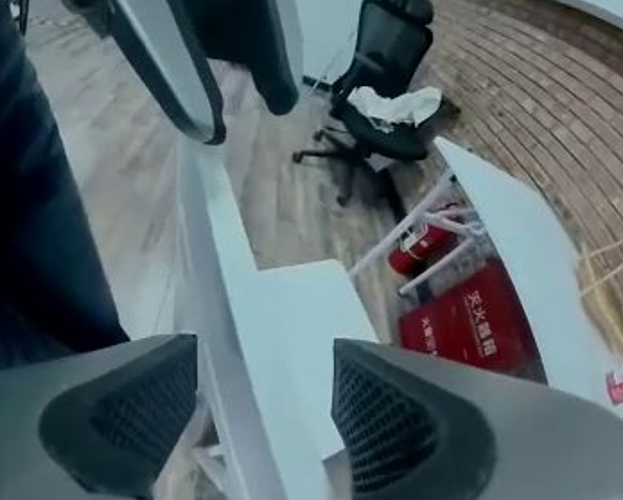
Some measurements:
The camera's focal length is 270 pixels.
[INFO] camera-nearest of the surface at (376, 286) and the surface at (139, 324): the surface at (139, 324)
[INFO] nearer the camera, the surface at (462, 196) or the surface at (325, 166): the surface at (462, 196)
[INFO] the surface at (115, 216) vs the surface at (74, 94) closest: the surface at (115, 216)
[INFO] estimated depth of the surface at (320, 198): 1.52 m
[INFO] the surface at (462, 196) / the surface at (325, 166) distance: 0.85 m
